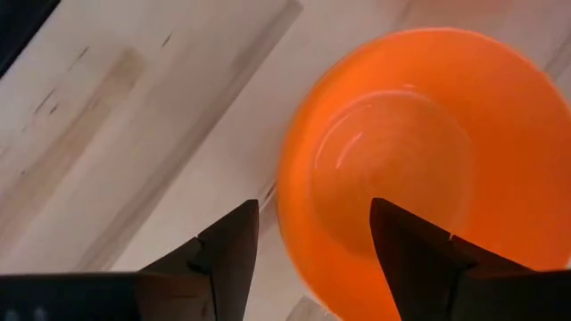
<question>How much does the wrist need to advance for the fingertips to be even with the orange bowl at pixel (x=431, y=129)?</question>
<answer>I'd say 0.050 m.</answer>
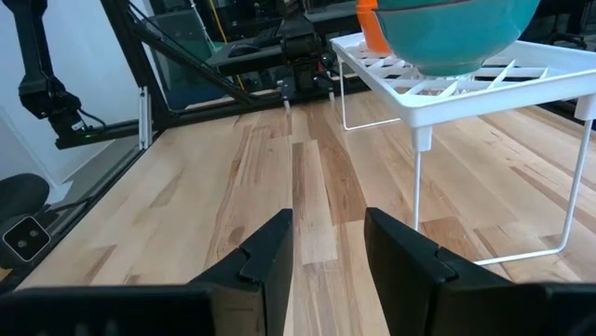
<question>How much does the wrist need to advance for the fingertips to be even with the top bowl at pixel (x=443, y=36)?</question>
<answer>I'd say 0.122 m.</answer>
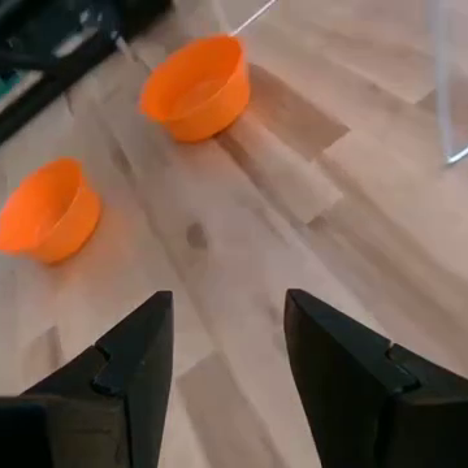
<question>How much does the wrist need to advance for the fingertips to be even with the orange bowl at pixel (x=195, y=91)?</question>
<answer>I'd say 0.409 m.</answer>
